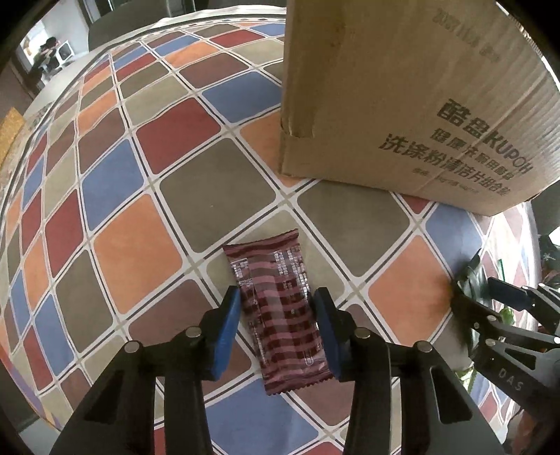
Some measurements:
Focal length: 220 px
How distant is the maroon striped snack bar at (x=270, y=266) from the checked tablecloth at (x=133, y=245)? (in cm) 9.9 centimetres
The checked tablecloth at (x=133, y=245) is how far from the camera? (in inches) 5.0 inches
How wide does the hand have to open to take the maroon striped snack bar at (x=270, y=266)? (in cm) 3.6 centimetres
